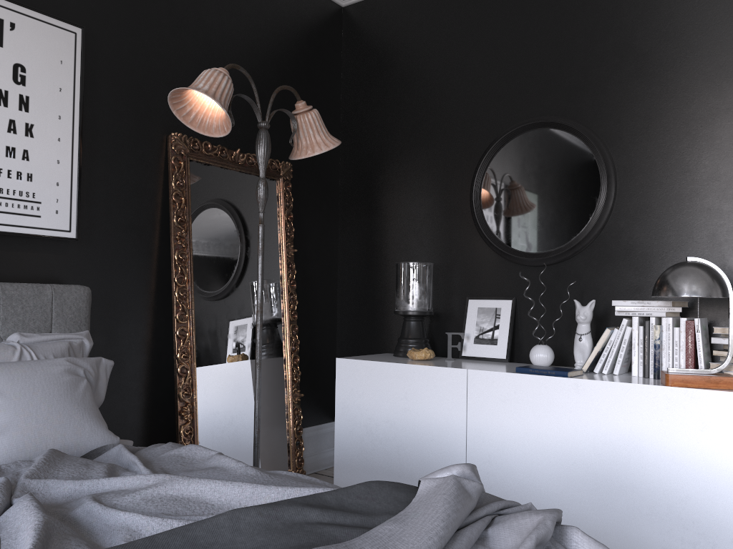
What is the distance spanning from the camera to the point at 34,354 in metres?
2.67

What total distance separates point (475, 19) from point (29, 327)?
10.8ft

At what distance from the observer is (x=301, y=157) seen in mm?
3542

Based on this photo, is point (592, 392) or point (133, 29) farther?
point (133, 29)

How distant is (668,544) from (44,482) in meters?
2.56

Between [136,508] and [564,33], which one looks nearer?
[136,508]

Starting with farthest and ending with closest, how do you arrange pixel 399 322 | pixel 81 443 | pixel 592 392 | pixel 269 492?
pixel 399 322, pixel 592 392, pixel 81 443, pixel 269 492

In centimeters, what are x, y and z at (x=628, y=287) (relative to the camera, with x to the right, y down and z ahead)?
(148, 0, 360)

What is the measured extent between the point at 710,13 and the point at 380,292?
8.54 feet

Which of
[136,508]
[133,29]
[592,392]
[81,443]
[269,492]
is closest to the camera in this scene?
[136,508]

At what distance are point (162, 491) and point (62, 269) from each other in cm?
183

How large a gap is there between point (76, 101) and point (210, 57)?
1008mm

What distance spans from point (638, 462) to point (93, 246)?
2866 mm

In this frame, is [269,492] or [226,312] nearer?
[269,492]

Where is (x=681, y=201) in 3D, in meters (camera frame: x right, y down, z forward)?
(1.71, -0.46, 3.45)

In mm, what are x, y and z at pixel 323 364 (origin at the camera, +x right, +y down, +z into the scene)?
(-318, 581, 4735)

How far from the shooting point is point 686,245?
3.42 m

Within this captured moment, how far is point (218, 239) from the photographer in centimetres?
383

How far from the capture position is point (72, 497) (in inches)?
68.8

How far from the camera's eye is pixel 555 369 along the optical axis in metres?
3.21

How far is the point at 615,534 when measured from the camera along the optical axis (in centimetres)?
297

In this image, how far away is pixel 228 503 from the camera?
173 centimetres

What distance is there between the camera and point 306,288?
4.58m
